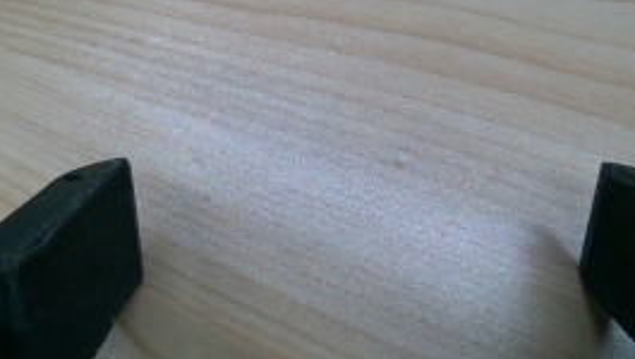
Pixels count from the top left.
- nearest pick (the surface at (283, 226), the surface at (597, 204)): the surface at (597, 204)
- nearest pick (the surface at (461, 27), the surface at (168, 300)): the surface at (168, 300)
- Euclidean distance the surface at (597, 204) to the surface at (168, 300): 3.0 inches
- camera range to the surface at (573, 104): 4.5 inches
